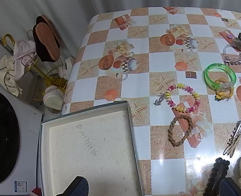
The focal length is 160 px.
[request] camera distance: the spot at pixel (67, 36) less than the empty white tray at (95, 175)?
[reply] No.
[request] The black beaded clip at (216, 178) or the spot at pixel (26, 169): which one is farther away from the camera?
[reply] The spot at pixel (26, 169).
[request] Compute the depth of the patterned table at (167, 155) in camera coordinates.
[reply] 0.268 m.
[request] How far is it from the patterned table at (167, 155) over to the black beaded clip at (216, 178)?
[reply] 0.106 m.
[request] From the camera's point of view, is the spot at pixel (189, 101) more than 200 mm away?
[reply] Yes.
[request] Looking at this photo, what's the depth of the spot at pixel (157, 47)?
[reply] 0.403 m.
